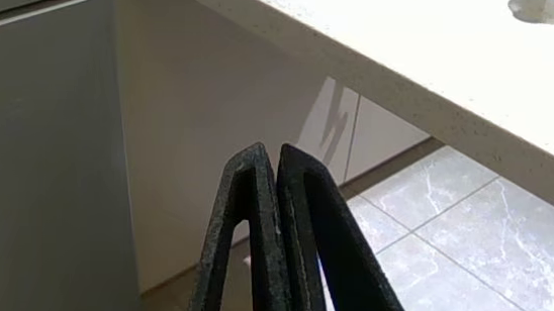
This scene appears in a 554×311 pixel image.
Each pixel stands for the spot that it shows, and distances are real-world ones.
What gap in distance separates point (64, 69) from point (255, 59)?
0.427 m

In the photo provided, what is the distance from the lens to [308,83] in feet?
4.256

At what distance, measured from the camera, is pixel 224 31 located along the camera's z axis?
1074 mm

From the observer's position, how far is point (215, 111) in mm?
1162

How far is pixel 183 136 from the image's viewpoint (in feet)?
3.749

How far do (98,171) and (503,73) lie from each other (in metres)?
0.575

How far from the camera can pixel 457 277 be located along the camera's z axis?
147.8 centimetres

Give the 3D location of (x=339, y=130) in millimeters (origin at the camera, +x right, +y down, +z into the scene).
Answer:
(130, -56, 1464)

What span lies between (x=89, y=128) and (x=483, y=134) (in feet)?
1.784

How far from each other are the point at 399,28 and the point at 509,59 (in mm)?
101

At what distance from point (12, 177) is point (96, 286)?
0.289 m

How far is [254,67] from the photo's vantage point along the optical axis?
1.169 m

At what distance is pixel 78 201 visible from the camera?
0.923 meters

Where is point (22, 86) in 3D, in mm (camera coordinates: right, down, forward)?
(-312, -86, 771)

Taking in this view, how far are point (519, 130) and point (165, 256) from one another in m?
0.899

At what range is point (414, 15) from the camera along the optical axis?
0.657 m

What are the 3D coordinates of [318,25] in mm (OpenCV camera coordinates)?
(36, -124, 630)

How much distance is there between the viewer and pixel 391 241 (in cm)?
154.1
